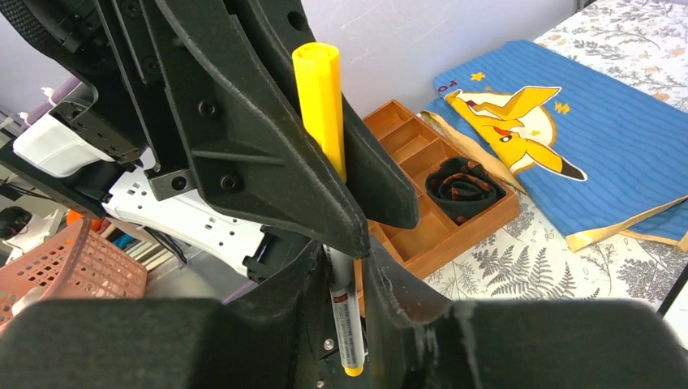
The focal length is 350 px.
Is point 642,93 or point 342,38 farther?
point 342,38

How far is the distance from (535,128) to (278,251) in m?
0.44

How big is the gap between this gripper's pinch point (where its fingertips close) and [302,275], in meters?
0.05

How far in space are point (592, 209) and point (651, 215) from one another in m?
0.06

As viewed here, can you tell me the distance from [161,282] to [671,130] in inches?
35.29

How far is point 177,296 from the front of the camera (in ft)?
2.25

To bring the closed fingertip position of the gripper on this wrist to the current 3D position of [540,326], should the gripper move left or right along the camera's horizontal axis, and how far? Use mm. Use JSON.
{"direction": "right", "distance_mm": 19}

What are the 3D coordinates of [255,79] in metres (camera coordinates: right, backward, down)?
(-0.028, -0.105, -0.036)

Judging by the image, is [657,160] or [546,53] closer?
[657,160]

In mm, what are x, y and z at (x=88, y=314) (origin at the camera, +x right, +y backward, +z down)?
(-25, -33, 11)

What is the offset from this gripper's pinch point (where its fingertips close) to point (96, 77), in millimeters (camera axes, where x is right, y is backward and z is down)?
(-152, -63, -92)

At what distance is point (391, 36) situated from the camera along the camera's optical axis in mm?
656

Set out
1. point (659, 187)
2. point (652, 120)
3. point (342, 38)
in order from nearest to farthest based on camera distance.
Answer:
point (659, 187) → point (652, 120) → point (342, 38)

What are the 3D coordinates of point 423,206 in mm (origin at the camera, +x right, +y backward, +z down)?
(116, -533, 12)

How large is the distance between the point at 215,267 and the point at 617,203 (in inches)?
25.90

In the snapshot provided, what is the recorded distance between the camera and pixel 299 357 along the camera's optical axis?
0.235ft

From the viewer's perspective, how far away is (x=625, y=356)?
0.101 ft

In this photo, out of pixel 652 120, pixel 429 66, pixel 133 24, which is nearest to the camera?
pixel 133 24

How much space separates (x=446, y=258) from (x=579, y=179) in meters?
0.20

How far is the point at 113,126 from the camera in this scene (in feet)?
0.74

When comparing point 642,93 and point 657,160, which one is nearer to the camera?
point 657,160

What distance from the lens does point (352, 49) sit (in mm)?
646

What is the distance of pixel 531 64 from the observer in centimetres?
65.0

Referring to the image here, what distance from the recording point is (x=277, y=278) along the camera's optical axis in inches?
3.76

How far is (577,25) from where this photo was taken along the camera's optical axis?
0.68 metres

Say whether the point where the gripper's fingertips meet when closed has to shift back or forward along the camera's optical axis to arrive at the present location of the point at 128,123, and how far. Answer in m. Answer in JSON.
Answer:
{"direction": "forward", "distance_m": 0.081}

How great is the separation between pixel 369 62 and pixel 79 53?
1.791 feet
